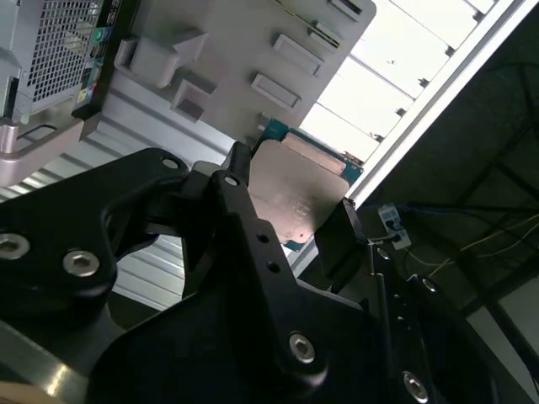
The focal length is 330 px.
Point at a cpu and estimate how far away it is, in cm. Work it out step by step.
Position in the image: (299, 185)
Edges: (252, 164), (331, 212)
Size in the image = sqrt((331 - 252)**2 + (212 - 164)**2) = 92 px
True size ~ 4.1 cm
Distance from the camera = focal length * true size / size in the image = 330 * 4.1 / 92 = 14.7 cm
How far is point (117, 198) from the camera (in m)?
0.080
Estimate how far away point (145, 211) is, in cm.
9.8
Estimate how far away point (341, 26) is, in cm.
35.0
